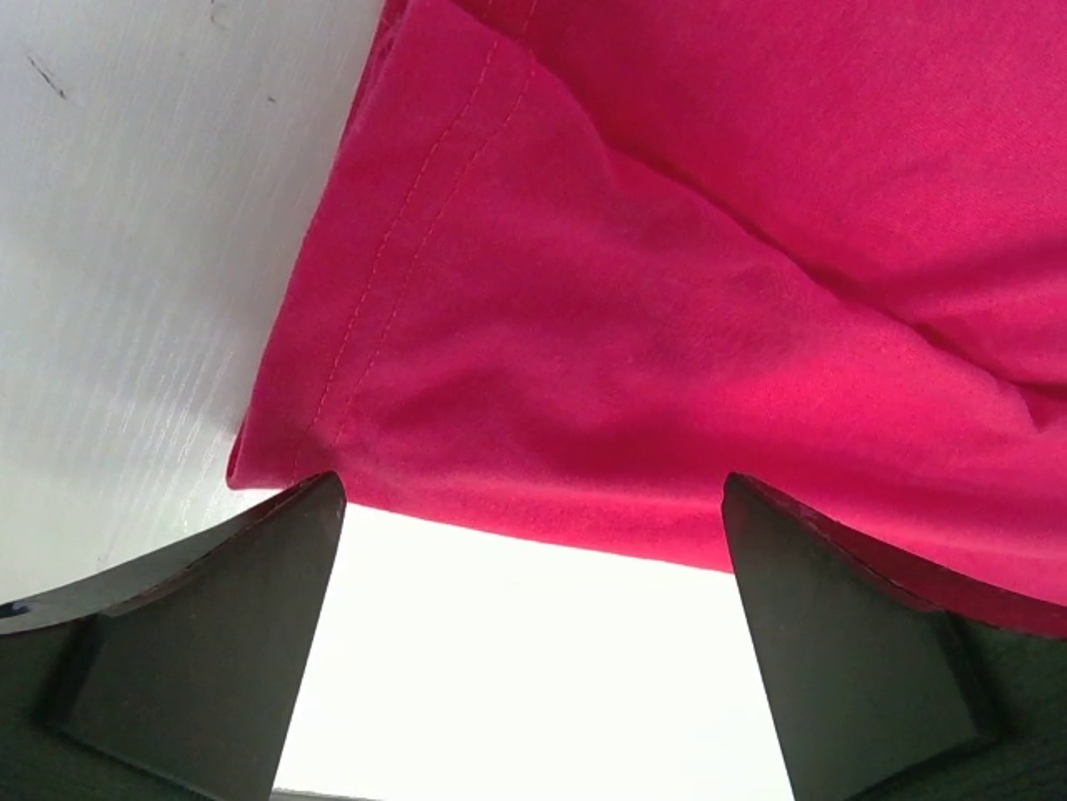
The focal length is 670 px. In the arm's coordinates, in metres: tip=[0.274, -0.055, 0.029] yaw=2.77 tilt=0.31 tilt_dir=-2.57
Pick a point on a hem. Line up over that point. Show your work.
Hem: pixel (337, 317)
Where the gripper would land: (531, 472)
Error right in the picture ≈ -0.035 m
Error up in the picture ≈ 0.040 m
Picture right, in the arm's axes = (cos(yaw), sin(yaw)) = (cos(2.77), sin(2.77)) = (-0.932, 0.363)
Picture up, in the arm's axes = (-sin(yaw), cos(yaw)) = (-0.363, -0.932)
Move = error right * picture right + error up * picture up = -0.035 * (-0.932, 0.363) + 0.040 * (-0.363, -0.932) = (0.018, -0.050) m
Goal = tip + move = (0.274, -0.055) + (0.018, -0.050) = (0.292, -0.105) m
Distance to move = sqrt(0.018^2 + (-0.050)^2) = 0.053 m
Lined up before moving (within 0.02 m)? 0.053 >= 0.02, so no
